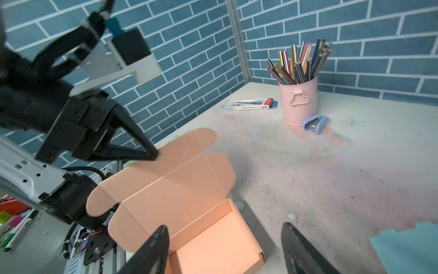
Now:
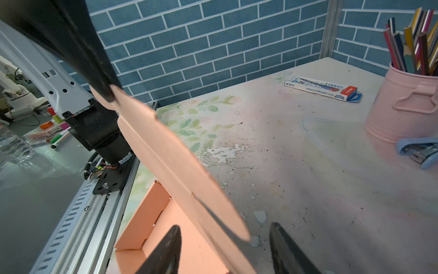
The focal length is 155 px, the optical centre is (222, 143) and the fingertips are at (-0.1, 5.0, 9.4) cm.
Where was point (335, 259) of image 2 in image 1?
[290, 205]
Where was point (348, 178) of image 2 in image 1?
[284, 156]
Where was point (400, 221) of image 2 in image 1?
[315, 168]
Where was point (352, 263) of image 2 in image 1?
[299, 203]
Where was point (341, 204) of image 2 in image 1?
[284, 173]
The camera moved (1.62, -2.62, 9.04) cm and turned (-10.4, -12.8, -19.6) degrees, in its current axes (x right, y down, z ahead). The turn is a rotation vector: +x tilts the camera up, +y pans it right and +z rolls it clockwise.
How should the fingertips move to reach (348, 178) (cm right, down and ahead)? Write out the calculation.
Match in image 1: (284, 156)
Lens distortion: small
Corrected for the turn = (284, 156) rotated by (10.4, 12.8, 19.6) degrees = (323, 157)
Parallax in x = 323 − 348 = -25 px
Pixels from centre = 323 − 222 = 101 px
Depth = (focal length × move right − pixels from centre × move ahead) / parallax = (155 × 1.62 − 101 × 9.04) / (-25) = (251.1 − 913.04) / (-25) = -661.94 / (-25) = 26.5 cm
Right of the camera ≈ 21.5 cm
Down from the camera ≈ 5.6 cm
From the fingertips = (right, down, depth) − fingertips = (21.5, 5.6, 26.5) − (-0.1, 5.0, 9.4) = (21.6, 0.6, 17.1) cm
Would the fingertips close on that exact spot? no
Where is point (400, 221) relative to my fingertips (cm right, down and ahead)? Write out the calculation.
Match in image 1: (315, 168)
Lens distortion: small
Corrected for the turn = (315, 168) rotated by (10.4, 12.8, 19.6) degrees = (353, 182)
Parallax in x = 353 − 400 = -47 px
Pixels from centre = 353 − 222 = 131 px
Depth = (focal length × move right − pixels from centre × move ahead) / parallax = (155 × 1.62 − 131 × 9.04) / (-47) = (251.1 − 1184.24) / (-47) = -933.14 / (-47) = 19.9 cm
Right of the camera ≈ 23.0 cm
Down from the camera ≈ 9.4 cm
From the fingertips = (right, down, depth) − fingertips = (23.0, 9.4, 19.9) − (-0.1, 5.0, 9.4) = (23.1, 4.4, 10.5) cm
Would the fingertips close on that exact spot? no
